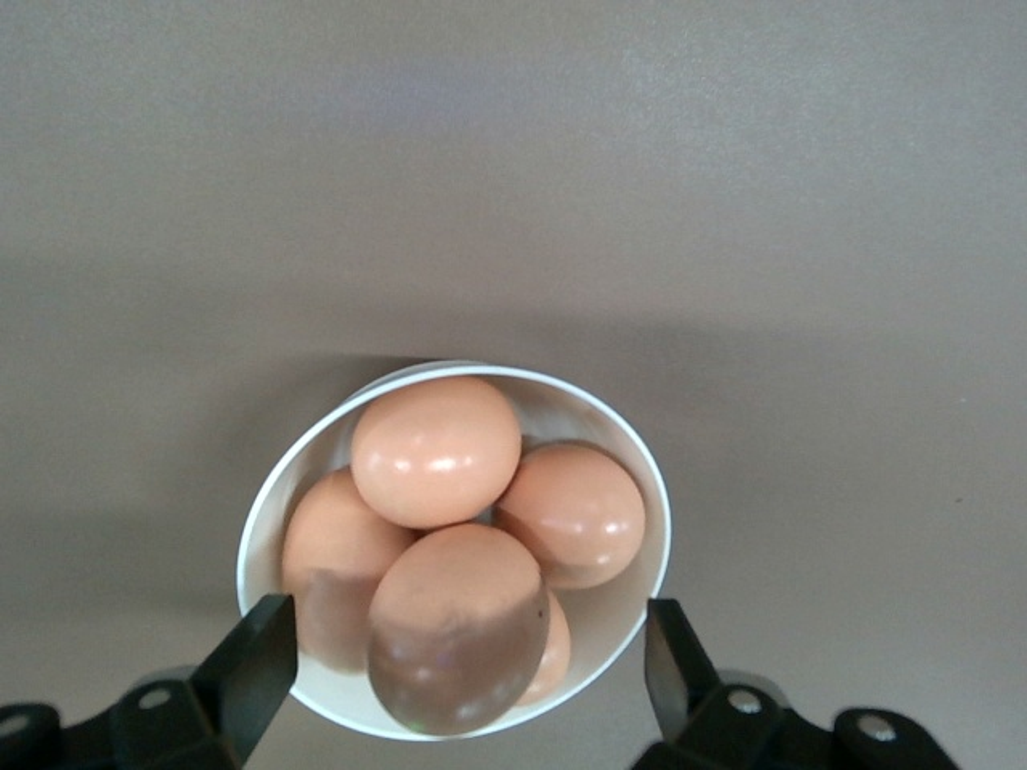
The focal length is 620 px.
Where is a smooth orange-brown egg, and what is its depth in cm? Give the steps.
Pixel: (572, 504)
Opposite edges: (525, 458), (623, 568)
Size in pixels = √((623 − 525)² + (568 − 458)²) = 147 px
True size ≈ 4.0 cm
Depth = focal length × true size / size in pixels = 620 × 4.0 / 147 = 16.9 cm
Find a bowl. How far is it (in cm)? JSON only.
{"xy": [554, 409], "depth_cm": 18.7}
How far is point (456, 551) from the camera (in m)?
0.151
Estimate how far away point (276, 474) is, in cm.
15.1
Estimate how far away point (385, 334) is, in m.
0.189
